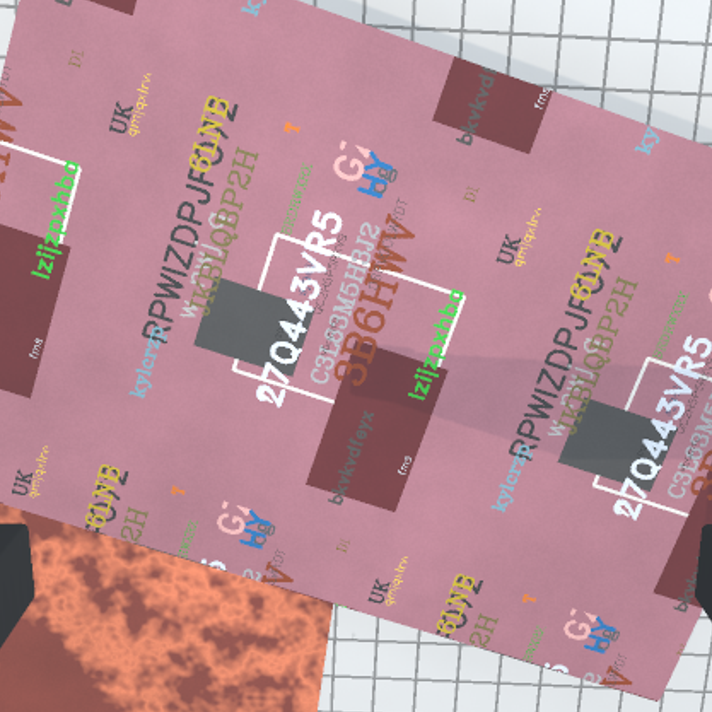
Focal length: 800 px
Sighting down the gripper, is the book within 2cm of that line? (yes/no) yes
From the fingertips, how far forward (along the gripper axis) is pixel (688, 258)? 11.1cm
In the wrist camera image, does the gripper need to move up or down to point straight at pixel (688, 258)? up
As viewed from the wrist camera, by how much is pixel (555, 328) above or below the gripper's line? 0.5cm up
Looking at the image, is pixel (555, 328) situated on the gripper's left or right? right
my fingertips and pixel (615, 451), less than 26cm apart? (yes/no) yes
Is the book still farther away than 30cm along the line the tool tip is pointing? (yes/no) no
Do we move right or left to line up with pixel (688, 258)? right
